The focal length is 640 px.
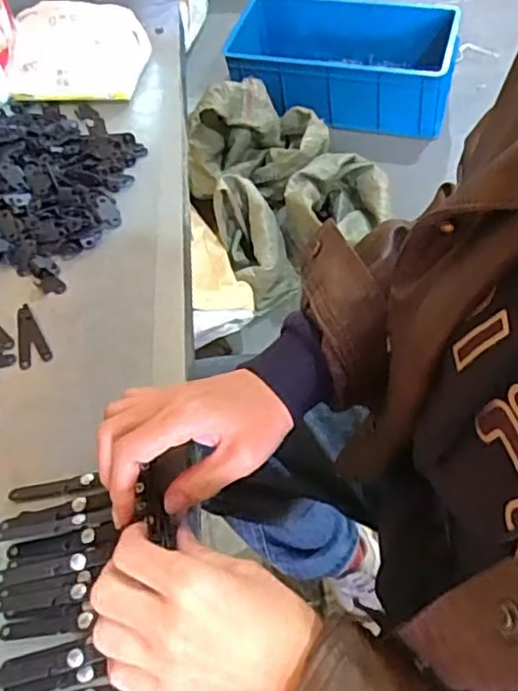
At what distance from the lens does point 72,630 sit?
373mm

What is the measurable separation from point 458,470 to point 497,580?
61 mm

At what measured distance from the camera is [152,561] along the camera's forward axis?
1.071ft

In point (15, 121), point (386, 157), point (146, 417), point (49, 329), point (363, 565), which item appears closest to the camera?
point (146, 417)

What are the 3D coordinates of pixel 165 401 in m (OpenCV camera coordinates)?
(-0.052, 0.029, 0.372)

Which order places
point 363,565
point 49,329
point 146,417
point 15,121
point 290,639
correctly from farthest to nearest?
point 363,565, point 15,121, point 49,329, point 146,417, point 290,639

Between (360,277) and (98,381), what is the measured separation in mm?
196

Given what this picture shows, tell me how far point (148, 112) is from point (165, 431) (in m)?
0.361

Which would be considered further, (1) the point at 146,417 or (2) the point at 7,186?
(2) the point at 7,186

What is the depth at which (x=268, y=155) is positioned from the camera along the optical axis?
149.7cm

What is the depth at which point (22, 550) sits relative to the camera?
0.402 meters

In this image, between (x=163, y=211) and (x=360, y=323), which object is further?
(x=163, y=211)

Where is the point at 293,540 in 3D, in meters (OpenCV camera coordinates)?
(0.047, 0.243, 0.863)

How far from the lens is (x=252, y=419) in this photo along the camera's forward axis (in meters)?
0.369

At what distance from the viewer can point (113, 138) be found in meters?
0.576

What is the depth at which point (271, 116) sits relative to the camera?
4.846 ft

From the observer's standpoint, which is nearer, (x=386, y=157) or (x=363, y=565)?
(x=363, y=565)

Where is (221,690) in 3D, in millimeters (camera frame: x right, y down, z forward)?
(-16, 151, 313)

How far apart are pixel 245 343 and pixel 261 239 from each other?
0.227 m

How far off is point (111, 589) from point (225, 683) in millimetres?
68

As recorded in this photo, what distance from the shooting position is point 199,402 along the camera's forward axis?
36.6cm

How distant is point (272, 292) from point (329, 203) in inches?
10.08

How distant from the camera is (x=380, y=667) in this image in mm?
300
